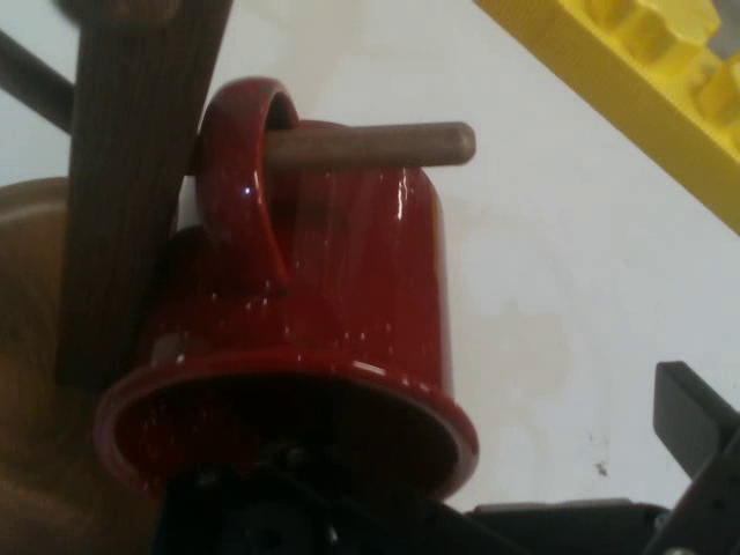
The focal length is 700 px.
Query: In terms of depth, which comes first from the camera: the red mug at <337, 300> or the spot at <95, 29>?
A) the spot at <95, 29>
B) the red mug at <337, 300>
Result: A
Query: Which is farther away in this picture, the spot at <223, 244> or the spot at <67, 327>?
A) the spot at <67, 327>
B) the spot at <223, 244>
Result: A
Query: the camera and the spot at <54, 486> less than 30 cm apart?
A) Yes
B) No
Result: A
